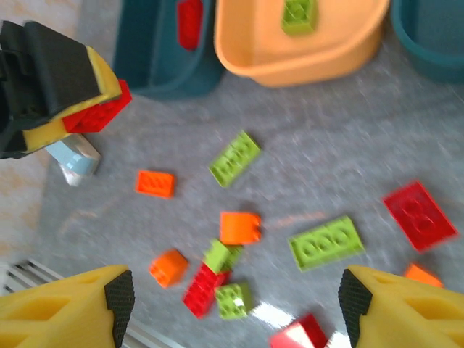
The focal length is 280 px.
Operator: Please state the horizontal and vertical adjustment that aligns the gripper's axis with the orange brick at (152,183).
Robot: 116 millimeters left, 116 millimeters down
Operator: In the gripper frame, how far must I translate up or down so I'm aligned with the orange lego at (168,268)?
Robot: 186 millimeters down
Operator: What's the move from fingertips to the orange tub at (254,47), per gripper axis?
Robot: 23 millimeters right, 58 millimeters up, 305 millimeters forward
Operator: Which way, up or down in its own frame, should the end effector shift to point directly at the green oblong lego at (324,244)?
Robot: down
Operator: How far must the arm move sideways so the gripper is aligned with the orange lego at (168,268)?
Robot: 82 millimeters left
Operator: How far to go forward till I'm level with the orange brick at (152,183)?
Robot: 282 millimeters
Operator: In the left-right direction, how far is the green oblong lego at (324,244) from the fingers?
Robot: 85 millimeters right
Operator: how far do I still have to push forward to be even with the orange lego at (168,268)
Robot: 191 millimeters
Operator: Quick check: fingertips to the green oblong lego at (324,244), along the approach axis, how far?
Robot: 143 millimeters
